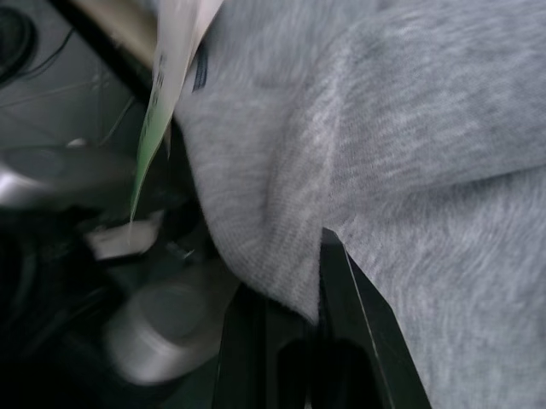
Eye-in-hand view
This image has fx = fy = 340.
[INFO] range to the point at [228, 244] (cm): 6.9
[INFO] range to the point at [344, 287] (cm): 6.6
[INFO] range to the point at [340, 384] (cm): 6.1
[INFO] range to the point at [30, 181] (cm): 37.6
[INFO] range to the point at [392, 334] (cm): 6.2
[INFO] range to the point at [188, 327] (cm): 34.0
